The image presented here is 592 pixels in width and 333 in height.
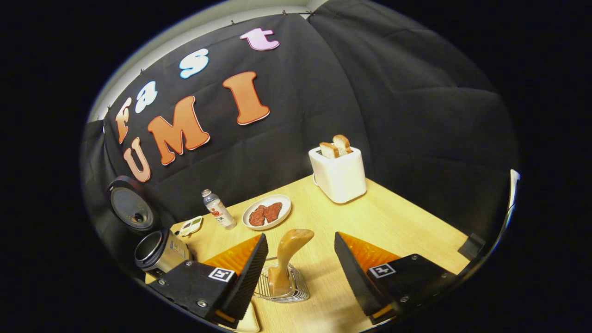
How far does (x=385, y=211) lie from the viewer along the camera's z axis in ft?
1.11

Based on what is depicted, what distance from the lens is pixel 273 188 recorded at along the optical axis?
0.78m

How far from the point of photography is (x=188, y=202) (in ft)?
2.27

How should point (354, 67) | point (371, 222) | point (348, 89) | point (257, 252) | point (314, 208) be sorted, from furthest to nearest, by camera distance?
point (348, 89) → point (354, 67) → point (314, 208) → point (371, 222) → point (257, 252)

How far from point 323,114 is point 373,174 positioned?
48.7 centimetres

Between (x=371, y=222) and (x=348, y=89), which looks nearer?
(x=371, y=222)

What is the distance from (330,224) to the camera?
0.39 metres

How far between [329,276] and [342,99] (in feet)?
2.76

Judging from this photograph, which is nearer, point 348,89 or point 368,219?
point 368,219

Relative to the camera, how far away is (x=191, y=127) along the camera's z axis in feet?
1.86

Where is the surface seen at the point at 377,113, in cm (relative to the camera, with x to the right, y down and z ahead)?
(38.6, -31.3, 59.6)

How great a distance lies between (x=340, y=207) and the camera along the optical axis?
1.439 feet

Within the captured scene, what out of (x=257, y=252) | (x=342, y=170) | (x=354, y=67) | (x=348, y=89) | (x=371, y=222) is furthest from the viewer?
(x=348, y=89)

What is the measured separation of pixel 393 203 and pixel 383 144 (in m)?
0.42

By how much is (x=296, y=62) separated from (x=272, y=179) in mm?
727

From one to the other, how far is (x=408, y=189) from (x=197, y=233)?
1080mm

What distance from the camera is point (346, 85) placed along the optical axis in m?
0.66

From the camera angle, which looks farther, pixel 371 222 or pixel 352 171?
pixel 352 171

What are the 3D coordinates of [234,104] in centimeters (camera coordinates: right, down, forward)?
(-30.0, -35.4, 59.5)

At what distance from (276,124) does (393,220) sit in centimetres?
64.3

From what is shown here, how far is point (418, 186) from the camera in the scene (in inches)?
20.85

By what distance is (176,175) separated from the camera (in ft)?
2.05

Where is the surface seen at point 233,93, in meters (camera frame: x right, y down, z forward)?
(-0.307, -0.419, 0.571)
